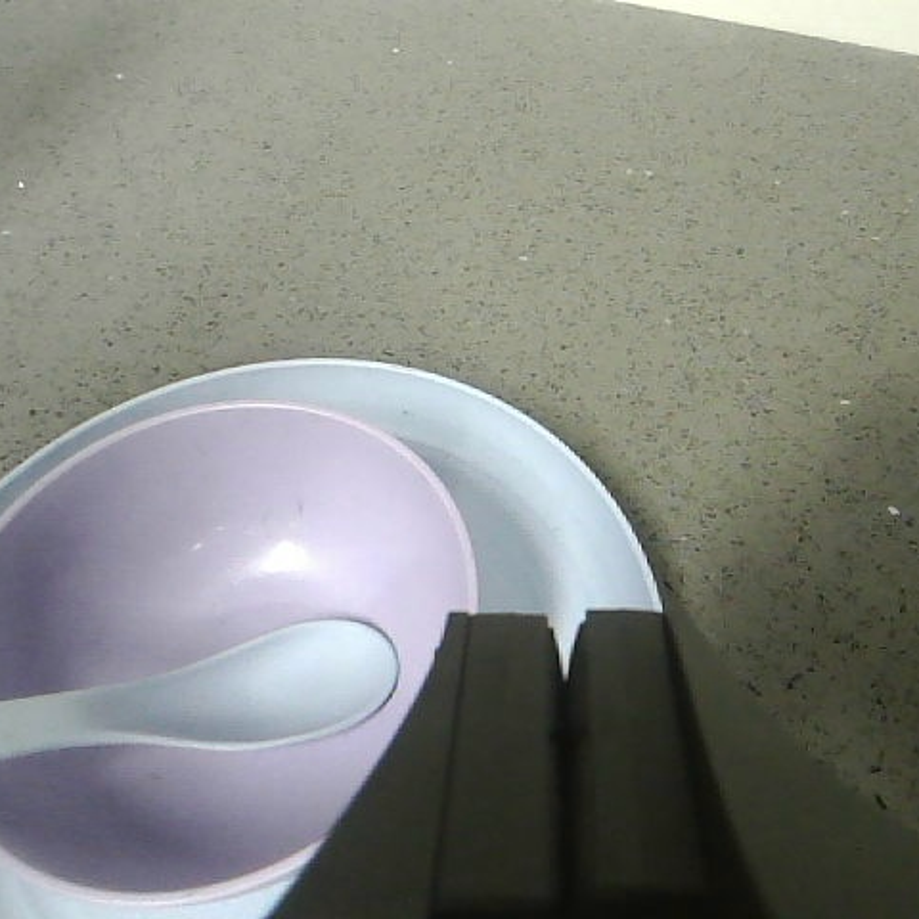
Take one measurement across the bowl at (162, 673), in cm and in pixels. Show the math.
Physical size ≈ 13.2 cm
Edges: (35, 874), (329, 412)
Size in the image = √((329 - 35)² + (874 - 412)²) = 548 px
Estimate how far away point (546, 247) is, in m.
0.415
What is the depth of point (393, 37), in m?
0.514
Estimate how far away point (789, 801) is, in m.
0.075
